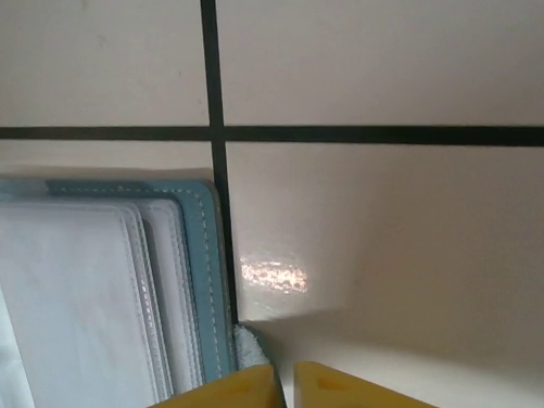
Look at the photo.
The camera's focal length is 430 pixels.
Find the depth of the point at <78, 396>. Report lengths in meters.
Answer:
~0.138 m
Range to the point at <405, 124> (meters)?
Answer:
~0.088 m
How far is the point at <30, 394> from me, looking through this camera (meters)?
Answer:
~0.152 m
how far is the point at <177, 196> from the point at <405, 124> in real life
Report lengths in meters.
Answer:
~0.058 m
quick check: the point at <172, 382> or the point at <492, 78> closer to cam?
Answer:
the point at <492, 78>
